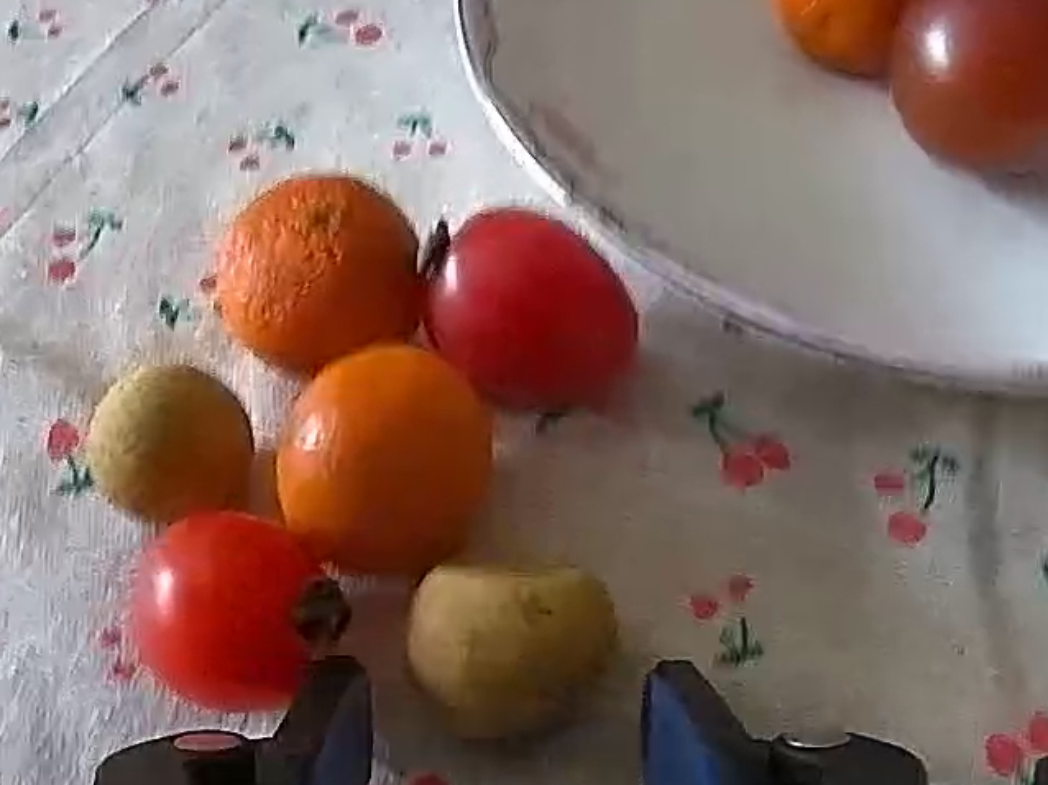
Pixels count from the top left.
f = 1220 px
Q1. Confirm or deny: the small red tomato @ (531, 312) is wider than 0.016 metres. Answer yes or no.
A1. yes

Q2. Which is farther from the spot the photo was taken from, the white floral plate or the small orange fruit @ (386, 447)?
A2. white floral plate

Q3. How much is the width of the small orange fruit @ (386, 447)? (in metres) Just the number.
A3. 0.030

